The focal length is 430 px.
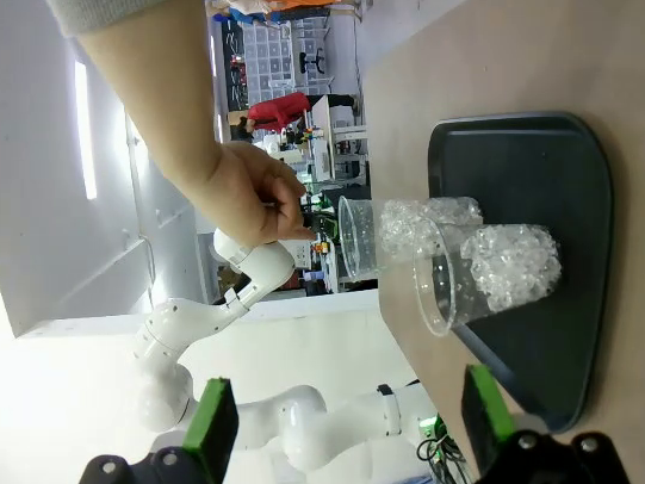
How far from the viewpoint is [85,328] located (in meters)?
1.94

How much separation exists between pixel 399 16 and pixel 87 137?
2574 millimetres

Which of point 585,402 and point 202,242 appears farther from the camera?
point 202,242

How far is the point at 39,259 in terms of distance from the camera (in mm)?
2190

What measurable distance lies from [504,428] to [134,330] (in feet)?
6.79

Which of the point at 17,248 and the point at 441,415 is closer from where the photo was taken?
the point at 441,415

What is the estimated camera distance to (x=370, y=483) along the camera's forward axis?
2209mm

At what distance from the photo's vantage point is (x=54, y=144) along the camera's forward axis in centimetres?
241.9

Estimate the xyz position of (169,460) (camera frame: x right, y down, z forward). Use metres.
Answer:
(-0.040, 0.058, 0.097)

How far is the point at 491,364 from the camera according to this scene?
0.43 meters

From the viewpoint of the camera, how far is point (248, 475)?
6.953ft

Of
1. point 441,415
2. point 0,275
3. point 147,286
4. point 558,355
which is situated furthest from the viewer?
point 147,286

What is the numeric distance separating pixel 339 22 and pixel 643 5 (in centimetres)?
586.4

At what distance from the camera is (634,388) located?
22.3 centimetres

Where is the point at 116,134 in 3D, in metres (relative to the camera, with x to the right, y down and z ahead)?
(-1.831, -0.968, 3.415)

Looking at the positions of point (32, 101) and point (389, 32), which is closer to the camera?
point (32, 101)

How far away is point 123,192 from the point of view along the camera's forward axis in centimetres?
354.6

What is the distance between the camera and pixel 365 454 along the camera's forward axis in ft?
7.11

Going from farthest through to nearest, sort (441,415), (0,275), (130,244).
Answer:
(130,244) → (0,275) → (441,415)

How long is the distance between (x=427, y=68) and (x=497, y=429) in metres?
0.55

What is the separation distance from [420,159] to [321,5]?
4111mm

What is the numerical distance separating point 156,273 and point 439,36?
418.0 cm

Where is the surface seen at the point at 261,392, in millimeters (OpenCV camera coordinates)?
(-290, 720, 1938)
